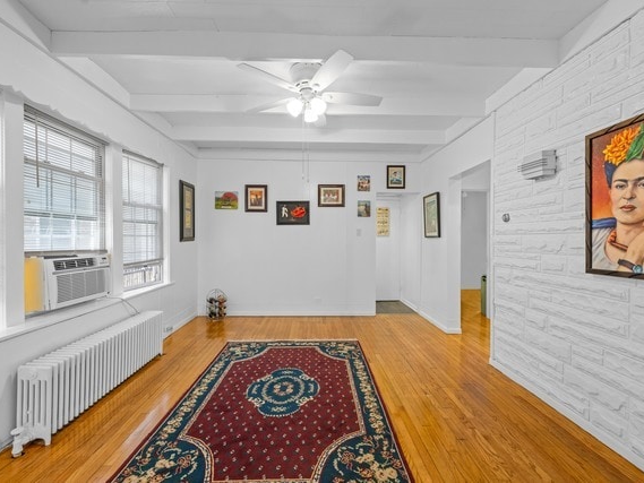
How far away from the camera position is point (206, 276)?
5266 mm

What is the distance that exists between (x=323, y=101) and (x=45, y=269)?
8.47 ft

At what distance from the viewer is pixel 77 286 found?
8.56 feet

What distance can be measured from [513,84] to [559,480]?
311cm

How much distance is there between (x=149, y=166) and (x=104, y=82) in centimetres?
130

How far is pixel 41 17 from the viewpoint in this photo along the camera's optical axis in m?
2.13

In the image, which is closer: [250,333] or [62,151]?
[62,151]

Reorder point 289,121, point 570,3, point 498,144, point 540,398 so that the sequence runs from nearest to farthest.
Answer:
point 570,3 < point 540,398 < point 498,144 < point 289,121

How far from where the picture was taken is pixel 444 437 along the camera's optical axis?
2.11 m

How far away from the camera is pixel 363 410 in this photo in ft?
7.91

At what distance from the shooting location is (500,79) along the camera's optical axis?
9.72ft

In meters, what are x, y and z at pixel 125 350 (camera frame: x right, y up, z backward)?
(-1.79, -0.98, -2.78)

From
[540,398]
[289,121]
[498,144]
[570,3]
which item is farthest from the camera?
[289,121]

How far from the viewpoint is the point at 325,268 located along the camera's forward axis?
17.4ft

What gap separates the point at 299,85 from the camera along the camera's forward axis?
263 cm

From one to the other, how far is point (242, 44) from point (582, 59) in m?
2.48

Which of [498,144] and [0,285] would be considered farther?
[498,144]

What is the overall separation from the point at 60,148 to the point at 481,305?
6.16 metres

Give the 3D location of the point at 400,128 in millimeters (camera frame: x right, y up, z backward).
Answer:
(1085, 1576, -4299)

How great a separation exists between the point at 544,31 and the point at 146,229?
4512mm

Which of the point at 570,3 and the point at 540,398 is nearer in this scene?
the point at 570,3

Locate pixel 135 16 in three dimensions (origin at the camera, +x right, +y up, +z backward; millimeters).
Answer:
(-1301, 1568, -2139)

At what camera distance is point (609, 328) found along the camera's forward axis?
79.9 inches
